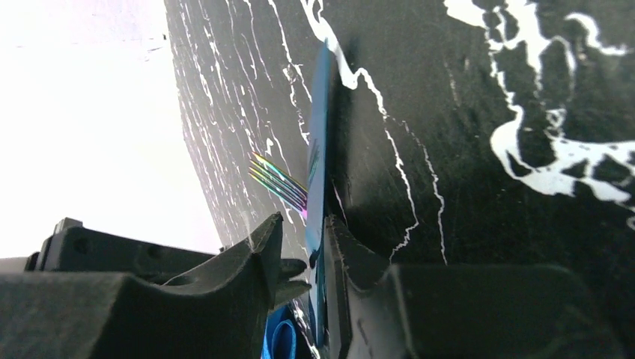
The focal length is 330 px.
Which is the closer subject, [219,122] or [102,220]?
[219,122]

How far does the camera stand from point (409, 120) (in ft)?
0.28

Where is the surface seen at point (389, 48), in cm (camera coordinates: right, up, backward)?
(1.9, 3.5, -8.5)

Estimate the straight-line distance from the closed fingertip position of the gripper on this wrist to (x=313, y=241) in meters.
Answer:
0.03

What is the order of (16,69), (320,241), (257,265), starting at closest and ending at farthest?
(257,265), (320,241), (16,69)

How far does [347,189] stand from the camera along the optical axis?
13.1 centimetres

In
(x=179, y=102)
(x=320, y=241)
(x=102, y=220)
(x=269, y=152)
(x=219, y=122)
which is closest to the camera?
(x=320, y=241)

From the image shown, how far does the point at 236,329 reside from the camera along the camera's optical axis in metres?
0.07

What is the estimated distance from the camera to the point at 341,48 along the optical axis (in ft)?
0.34

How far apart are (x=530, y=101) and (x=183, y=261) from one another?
6.64 inches

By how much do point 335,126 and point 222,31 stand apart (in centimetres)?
15.1

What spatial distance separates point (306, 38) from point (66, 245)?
0.14 m

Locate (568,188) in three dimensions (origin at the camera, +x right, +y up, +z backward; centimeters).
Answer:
(4.4, -0.1, -5.6)

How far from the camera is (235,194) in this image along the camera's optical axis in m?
0.39

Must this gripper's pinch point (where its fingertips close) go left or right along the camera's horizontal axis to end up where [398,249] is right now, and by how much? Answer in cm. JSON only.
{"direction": "right", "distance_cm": 3.5}

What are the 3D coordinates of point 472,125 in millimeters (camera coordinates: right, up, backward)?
(33, 12, -70)

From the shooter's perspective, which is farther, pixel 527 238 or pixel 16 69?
pixel 16 69

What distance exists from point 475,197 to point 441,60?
0.03 meters

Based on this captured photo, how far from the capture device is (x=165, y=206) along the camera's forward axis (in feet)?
2.77

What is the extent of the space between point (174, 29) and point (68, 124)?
15.59 inches

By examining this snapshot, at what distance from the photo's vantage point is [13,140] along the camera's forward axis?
0.63m

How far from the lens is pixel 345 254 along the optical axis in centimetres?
9.4

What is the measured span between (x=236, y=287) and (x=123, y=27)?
1.854 feet

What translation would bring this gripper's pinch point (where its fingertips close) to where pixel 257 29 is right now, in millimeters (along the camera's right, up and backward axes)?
(-23, 96, -16)

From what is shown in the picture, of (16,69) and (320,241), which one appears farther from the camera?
(16,69)

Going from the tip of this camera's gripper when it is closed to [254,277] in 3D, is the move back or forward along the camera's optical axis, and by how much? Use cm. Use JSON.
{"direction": "back", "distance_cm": 6.4}

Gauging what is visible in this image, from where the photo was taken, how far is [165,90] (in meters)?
0.68
